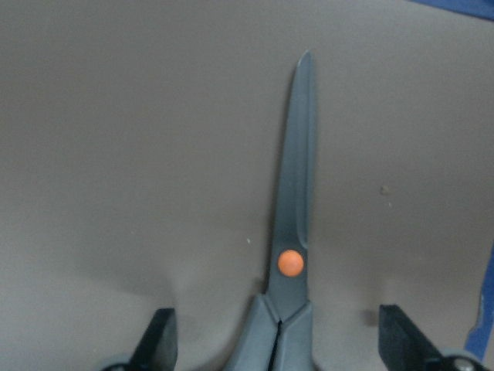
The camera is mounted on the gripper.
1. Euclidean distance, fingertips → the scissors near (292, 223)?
0.047 m.
